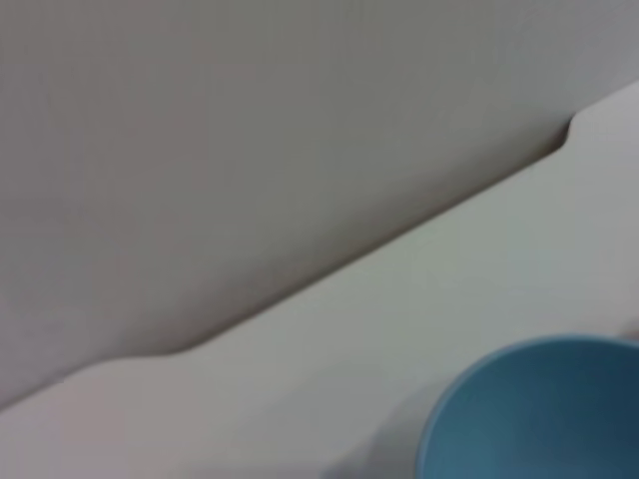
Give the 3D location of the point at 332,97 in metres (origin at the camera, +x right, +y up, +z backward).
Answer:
(0.010, 0.075, -0.316)

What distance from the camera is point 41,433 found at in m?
0.304

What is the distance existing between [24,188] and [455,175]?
0.290 m

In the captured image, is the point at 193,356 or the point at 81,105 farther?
the point at 193,356

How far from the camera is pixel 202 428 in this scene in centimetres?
30.3

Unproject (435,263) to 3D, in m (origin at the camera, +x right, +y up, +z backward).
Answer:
(0.076, -0.014, -0.377)

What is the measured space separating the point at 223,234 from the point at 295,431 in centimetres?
11.0

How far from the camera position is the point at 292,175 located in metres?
0.335

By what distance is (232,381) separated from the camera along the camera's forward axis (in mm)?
321

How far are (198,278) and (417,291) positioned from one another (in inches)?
5.06

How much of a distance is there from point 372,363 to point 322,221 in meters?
0.097

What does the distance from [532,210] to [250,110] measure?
0.711 ft

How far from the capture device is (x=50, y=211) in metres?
0.262

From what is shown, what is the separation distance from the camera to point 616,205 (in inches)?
16.17

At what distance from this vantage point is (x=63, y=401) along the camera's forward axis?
1.038ft

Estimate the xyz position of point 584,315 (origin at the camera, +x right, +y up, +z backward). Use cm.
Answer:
(15.3, -4.2, -34.6)

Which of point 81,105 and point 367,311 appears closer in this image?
point 81,105

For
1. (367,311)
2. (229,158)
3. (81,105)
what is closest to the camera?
(81,105)

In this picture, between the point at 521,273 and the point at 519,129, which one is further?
the point at 519,129

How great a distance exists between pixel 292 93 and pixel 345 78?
33 mm

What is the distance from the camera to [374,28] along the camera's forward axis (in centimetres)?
30.4

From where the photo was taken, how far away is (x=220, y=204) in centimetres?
31.6

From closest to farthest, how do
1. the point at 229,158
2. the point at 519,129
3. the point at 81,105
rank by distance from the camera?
the point at 81,105 < the point at 229,158 < the point at 519,129
